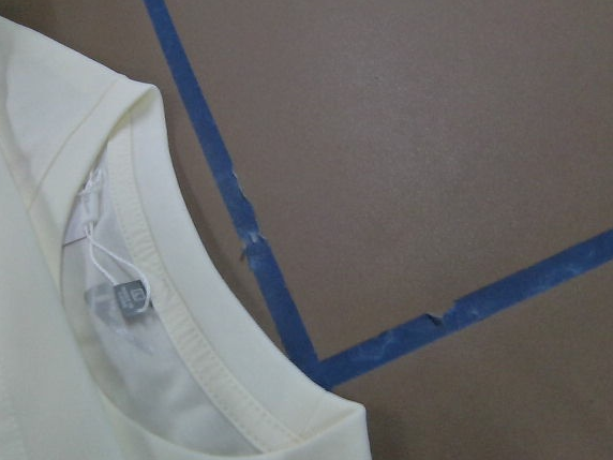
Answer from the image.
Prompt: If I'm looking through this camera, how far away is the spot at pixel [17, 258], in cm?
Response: 20.5

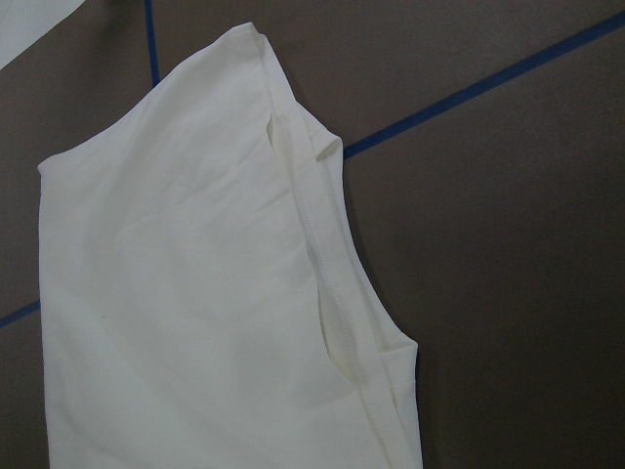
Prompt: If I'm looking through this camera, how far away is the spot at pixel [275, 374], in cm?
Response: 32.7

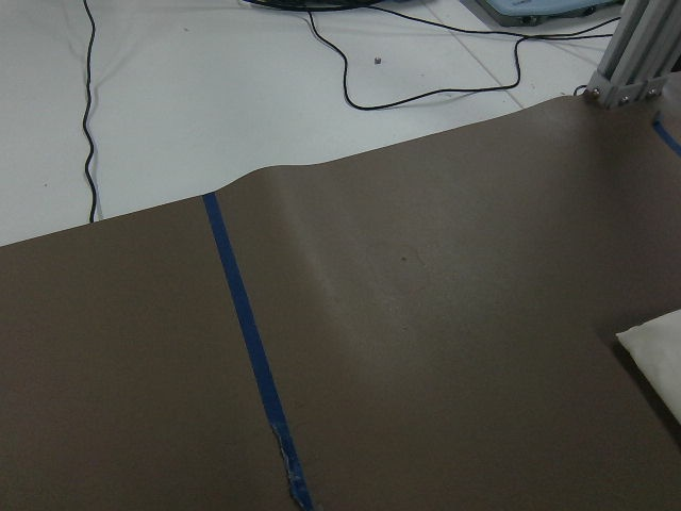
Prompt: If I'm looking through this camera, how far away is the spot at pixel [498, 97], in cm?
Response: 64.8

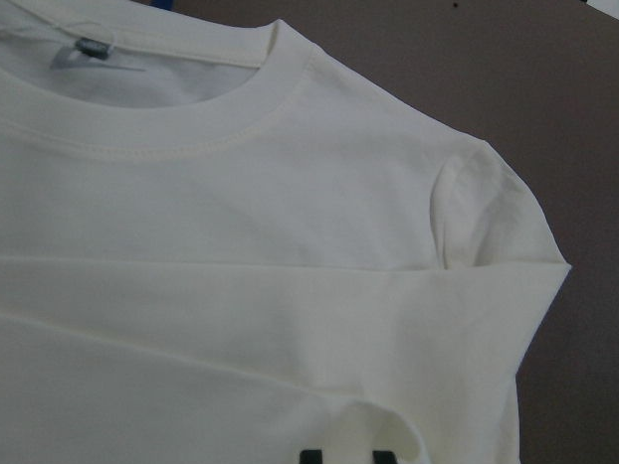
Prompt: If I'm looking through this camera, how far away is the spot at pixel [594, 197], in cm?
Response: 31.0

